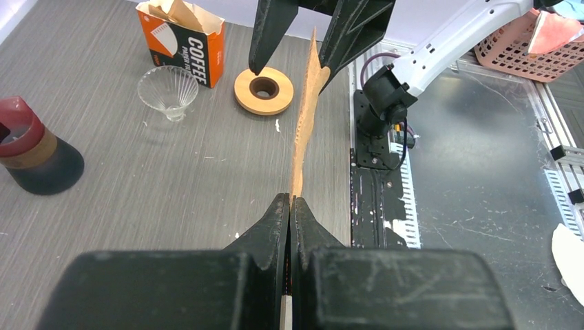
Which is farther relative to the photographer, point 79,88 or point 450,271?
point 79,88

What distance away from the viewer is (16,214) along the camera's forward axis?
0.44 m

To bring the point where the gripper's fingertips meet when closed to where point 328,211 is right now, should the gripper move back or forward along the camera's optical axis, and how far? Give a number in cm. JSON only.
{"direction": "forward", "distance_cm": 38.4}

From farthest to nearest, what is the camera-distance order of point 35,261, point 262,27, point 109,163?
point 109,163 > point 35,261 > point 262,27

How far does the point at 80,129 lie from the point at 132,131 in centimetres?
8.5

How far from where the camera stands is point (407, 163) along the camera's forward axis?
615 mm

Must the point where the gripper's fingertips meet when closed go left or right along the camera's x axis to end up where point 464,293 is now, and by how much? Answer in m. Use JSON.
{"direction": "right", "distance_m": 0.021}

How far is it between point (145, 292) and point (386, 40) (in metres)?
0.89

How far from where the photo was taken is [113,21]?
0.65 metres

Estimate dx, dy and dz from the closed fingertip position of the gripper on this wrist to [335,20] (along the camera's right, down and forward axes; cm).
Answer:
(2.7, -10.0, 1.7)

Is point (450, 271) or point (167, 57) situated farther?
point (167, 57)

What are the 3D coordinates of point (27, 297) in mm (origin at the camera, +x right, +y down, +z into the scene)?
(-351, 174, 392)

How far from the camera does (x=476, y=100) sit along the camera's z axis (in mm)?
751

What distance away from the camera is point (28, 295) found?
393mm

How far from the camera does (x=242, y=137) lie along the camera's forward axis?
573 millimetres

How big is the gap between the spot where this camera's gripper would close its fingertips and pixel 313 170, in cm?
41.9

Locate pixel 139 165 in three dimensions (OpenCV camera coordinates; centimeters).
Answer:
(-26.1, -0.3, 50.7)

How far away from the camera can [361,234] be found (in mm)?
522

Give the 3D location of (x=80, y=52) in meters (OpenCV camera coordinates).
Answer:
(-0.429, -0.232, 0.596)

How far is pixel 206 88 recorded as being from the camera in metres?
0.61

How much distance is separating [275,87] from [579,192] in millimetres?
704

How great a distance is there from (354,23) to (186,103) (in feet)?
1.40

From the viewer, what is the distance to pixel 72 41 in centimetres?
60.5

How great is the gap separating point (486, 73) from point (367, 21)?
818 mm

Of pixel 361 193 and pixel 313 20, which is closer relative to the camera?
pixel 361 193

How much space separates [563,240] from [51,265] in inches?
35.47

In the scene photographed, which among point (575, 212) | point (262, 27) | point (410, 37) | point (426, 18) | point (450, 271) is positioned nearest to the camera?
point (450, 271)
